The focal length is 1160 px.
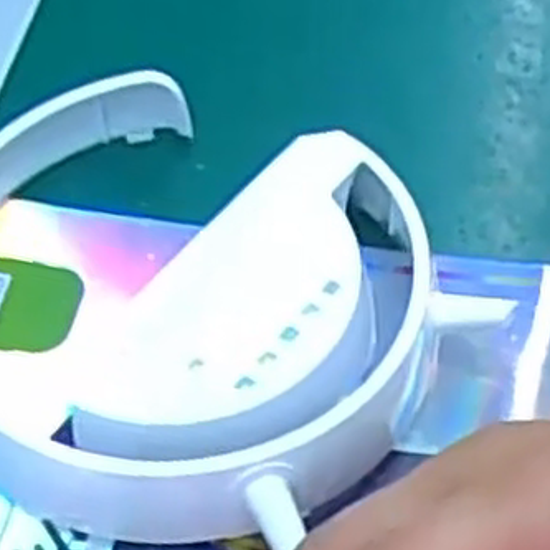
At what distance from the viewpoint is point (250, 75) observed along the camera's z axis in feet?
1.56

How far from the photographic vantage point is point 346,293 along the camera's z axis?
33.2 centimetres

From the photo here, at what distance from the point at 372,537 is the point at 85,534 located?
10.0 centimetres

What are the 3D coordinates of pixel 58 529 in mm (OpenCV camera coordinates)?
(-60, 70, 318)

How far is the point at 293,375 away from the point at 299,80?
0.18 meters

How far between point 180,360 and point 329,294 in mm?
47

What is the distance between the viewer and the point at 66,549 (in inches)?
12.43

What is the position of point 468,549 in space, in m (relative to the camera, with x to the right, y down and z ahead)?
(0.040, 0.057, 0.236)

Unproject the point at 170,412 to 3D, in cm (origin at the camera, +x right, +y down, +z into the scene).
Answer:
(-2.8, 3.7, 30.9)

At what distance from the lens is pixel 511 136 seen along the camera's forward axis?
41.2 cm

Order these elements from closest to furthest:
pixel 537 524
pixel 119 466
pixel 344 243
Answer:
pixel 537 524 → pixel 119 466 → pixel 344 243

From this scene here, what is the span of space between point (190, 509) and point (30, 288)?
110 millimetres

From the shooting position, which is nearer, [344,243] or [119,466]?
[119,466]

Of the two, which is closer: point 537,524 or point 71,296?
point 537,524

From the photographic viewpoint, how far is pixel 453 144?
0.41 metres

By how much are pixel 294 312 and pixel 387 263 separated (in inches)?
2.32

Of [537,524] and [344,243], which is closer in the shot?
[537,524]

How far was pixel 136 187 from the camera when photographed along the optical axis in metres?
0.40

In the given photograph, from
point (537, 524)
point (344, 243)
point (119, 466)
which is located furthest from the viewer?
point (344, 243)

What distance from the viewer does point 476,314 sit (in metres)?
0.33

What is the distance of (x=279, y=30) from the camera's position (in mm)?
514

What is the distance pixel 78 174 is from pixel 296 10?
162mm

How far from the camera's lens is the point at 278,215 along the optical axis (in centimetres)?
35.1
